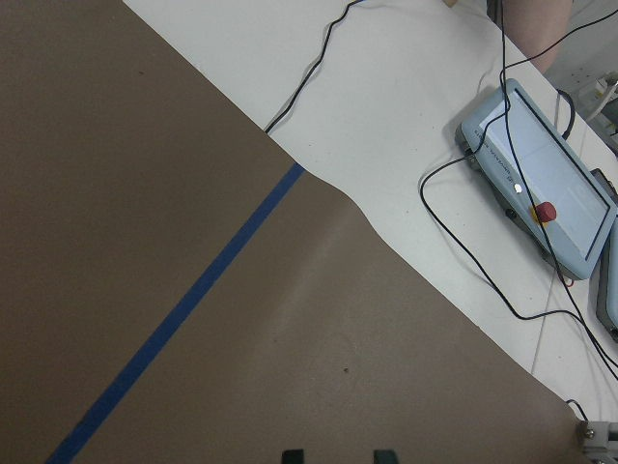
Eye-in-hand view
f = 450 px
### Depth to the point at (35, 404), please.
The depth is 23.3 centimetres.

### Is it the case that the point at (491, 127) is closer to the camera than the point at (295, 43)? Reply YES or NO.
NO.

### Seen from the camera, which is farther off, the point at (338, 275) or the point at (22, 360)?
I'd go with the point at (338, 275).

